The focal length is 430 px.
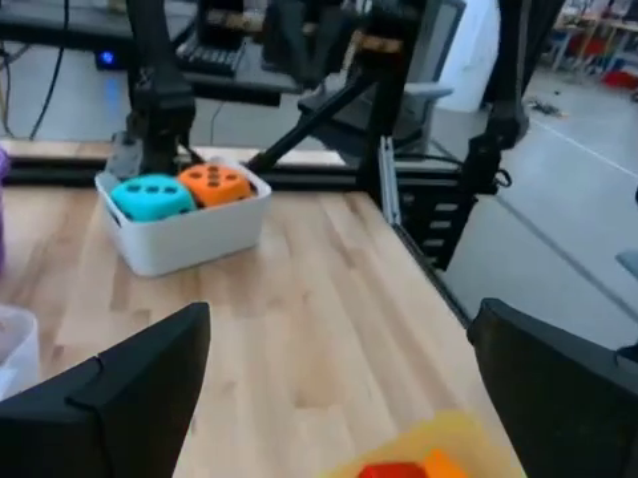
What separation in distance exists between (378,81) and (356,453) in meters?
0.538

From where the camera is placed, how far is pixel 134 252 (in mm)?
488

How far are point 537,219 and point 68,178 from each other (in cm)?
279.4

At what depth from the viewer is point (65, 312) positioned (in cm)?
43.9

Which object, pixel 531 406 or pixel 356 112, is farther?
pixel 356 112

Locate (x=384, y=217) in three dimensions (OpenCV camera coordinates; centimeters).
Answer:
(10.9, -3.6, 72.6)

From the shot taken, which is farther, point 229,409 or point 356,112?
point 356,112

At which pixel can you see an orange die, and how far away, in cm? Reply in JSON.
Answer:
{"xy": [215, 183], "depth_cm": 55.4}

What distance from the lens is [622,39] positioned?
15.252 ft

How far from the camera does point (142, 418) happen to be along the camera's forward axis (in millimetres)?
71

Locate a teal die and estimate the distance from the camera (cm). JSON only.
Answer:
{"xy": [154, 197], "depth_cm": 50.0}

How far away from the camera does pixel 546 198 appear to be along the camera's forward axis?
10.163 ft

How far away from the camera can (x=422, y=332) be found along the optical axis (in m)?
0.509

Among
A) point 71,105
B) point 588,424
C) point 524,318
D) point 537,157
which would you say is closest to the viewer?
point 588,424

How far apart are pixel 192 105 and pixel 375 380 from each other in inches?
18.11

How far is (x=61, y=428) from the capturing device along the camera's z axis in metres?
0.051

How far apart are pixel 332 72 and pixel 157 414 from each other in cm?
35.2

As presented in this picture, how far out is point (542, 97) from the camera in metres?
5.089

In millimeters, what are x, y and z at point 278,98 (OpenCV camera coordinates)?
(-103, -355, 1091)
